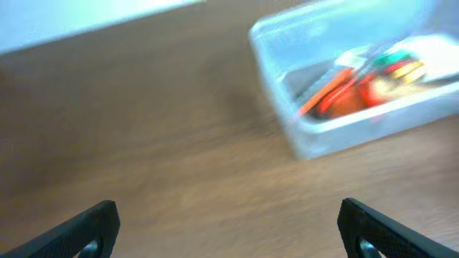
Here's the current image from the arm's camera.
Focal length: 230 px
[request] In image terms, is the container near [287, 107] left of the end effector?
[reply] No
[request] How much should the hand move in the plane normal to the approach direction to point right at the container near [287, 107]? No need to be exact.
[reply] It's 6 centimeters to the right and 2 centimeters down.
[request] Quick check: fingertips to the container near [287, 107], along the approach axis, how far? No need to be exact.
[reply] Looks like 17 centimeters.
